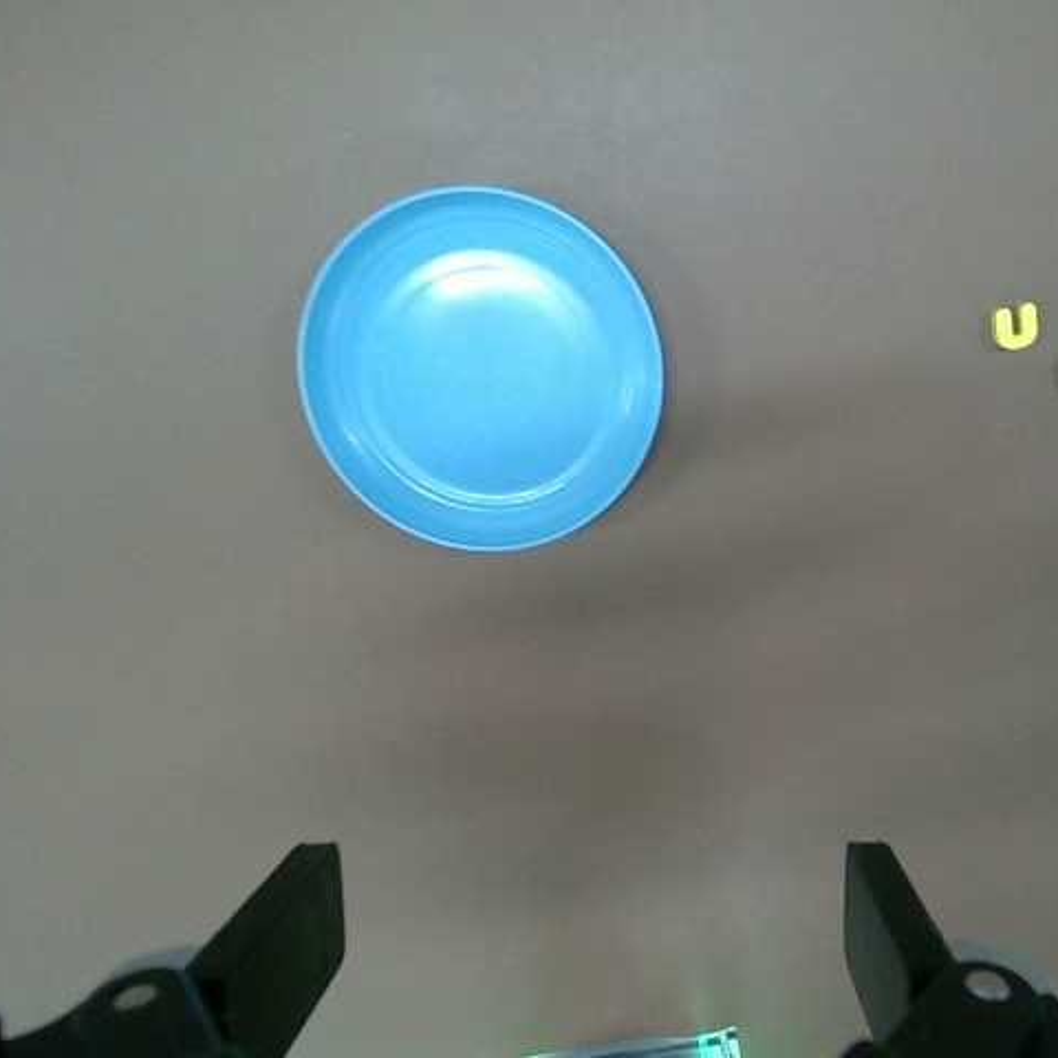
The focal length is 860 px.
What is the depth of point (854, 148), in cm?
45.7
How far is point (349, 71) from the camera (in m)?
0.437
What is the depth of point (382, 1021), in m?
0.632
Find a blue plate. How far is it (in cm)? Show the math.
Location: (483, 358)
Edge pixels: (300, 369), (662, 369)
Span in the image = 662 - 300 = 362 px
Real span: about 19.6 cm
Depth = focal length * real span / span in the image = 860 * 19.6 / 362 = 46.6 cm
